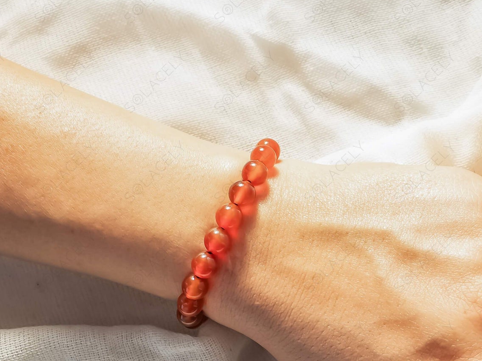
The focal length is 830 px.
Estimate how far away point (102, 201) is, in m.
0.25
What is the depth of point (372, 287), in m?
0.25
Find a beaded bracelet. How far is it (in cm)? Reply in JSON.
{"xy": [221, 234], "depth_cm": 25.2}
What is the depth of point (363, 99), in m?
0.29
